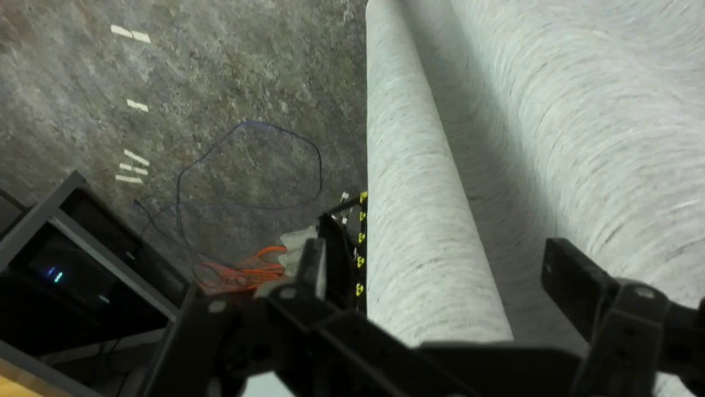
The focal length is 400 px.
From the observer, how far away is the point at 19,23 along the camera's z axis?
139.0 cm

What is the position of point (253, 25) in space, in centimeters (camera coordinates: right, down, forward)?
(-33.7, -58.0, 134.5)

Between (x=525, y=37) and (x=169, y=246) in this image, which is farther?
(x=169, y=246)

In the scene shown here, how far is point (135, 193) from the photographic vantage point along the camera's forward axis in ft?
6.197

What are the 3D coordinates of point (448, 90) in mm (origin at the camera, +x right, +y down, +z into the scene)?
(161, -189, 694)

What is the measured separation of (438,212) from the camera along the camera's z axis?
321 millimetres

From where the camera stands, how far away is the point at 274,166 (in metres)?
1.725

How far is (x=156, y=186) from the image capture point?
184.7 centimetres

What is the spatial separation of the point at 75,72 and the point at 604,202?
5.880 feet

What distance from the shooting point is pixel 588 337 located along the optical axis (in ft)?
0.428

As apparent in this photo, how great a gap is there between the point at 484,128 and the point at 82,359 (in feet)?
7.530

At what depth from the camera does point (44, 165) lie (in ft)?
5.931

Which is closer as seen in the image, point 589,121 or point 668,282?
point 668,282

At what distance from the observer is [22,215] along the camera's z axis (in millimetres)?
1686

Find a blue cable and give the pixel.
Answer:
(275,128)

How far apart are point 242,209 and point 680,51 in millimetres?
1747

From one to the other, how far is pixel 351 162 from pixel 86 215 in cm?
125.7

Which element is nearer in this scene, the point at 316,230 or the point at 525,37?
the point at 525,37
